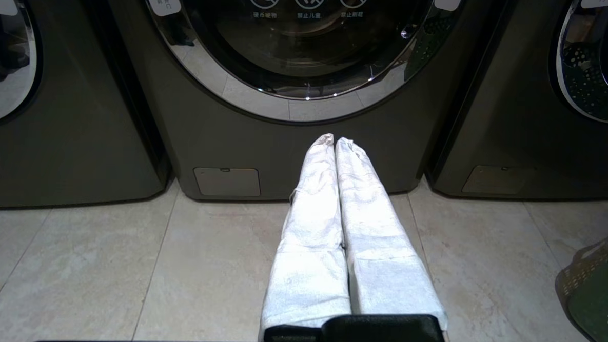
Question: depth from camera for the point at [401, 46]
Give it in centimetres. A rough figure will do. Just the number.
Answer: 62

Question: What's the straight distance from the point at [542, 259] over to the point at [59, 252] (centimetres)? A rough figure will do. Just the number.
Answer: 121

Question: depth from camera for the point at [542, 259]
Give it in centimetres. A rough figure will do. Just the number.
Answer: 84

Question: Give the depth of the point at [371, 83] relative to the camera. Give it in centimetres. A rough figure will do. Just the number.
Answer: 67

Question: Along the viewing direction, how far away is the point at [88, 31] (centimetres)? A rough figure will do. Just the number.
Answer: 60

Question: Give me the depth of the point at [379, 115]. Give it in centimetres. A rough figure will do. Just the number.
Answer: 73

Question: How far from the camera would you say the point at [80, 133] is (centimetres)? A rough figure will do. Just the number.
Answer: 74

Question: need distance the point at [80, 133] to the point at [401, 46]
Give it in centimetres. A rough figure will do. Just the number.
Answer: 70

